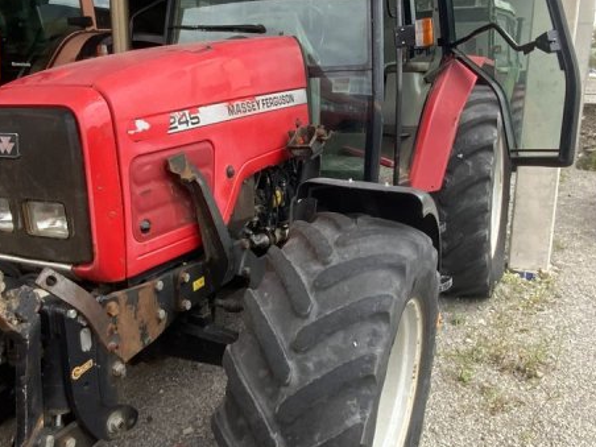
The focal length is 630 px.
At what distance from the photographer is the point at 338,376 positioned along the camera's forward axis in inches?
63.8

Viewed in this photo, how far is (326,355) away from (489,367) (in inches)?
68.9

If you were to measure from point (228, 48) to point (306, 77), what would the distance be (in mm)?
439

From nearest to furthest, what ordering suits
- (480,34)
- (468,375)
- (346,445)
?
(346,445) → (468,375) → (480,34)

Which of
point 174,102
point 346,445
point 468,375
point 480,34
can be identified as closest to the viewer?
point 346,445

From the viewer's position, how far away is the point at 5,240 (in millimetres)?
1928

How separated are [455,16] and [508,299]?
1768 millimetres

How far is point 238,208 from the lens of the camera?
2.33 m

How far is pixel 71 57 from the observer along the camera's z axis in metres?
3.93

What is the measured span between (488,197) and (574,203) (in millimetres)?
3740

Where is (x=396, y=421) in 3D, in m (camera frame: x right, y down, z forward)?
(0.34, 0.68, 2.18)

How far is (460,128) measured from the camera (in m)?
3.32

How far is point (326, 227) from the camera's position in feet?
6.59

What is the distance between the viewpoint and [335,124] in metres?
2.68

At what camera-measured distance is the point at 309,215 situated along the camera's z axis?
2.33 meters

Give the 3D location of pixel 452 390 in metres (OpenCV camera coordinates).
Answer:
(0.71, 0.77, 2.92)

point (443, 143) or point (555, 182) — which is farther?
point (555, 182)

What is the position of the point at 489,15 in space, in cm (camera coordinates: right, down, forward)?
(131, -142, 424)

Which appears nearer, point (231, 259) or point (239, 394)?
point (239, 394)

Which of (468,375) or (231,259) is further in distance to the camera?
(468,375)

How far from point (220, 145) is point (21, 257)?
743 millimetres

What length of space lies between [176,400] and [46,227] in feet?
3.99

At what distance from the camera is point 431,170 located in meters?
3.01
